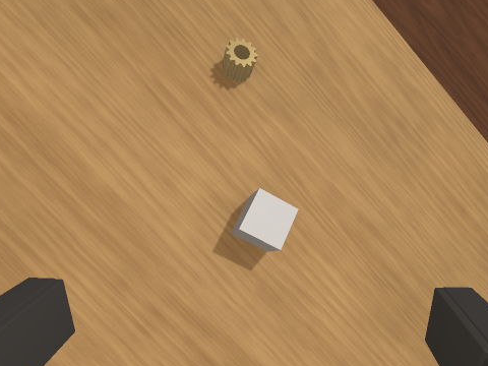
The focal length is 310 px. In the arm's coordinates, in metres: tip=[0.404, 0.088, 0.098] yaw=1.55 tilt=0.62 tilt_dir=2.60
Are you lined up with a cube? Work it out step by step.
Cube: at (264, 221)
Where the gripper would land if lowered vertically: (204, 282)
Error right in the image ≈ 0.030 m
Error up in the image ≈ 0.038 m
Image right, in the arm's axes = (cos(yaw), sin(yaw)) = (cos(1.55), sin(1.55)) = (0.021, 1.000)
Image up, in the arm's axes = (-sin(yaw), cos(yaw)) = (-1.000, 0.021)
Move = error right × image right + error up × image up = 0.030 × (0.021, 1.000) + 0.038 × (-1.000, 0.021) = (-0.037, 0.031) m
Goal = tip + move = (0.404, 0.088) + (-0.037, 0.031) = (0.367, 0.119) m
Length of the move = √((-0.037)² + 0.031²) = 0.048 m
Lined up (within 0.02 m)? 0.048 ≥ 0.02, so no
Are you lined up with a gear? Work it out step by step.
Gear: at (237, 65)
Where the gripper would land if lowered vertically: (204, 282)
Error right in the image ≈ 0.009 m
Error up in the image ≈ 0.147 m
Image right, in the arm's axes = (cos(yaw), sin(yaw)) = (cos(1.55), sin(1.55)) = (0.021, 1.000)
Image up, in the arm's axes = (-sin(yaw), cos(yaw)) = (-1.000, 0.021)
Move = error right × image right + error up × image up = 0.009 × (0.021, 1.000) + 0.147 × (-1.000, 0.021) = (-0.147, 0.012) m
Goal = tip + move = (0.404, 0.088) + (-0.147, 0.012) = (0.257, 0.100) m
Length of the move = √((-0.147)² + 0.012²) = 0.147 m
Lined up (within 0.02 m)? 0.147 ≥ 0.02, so no
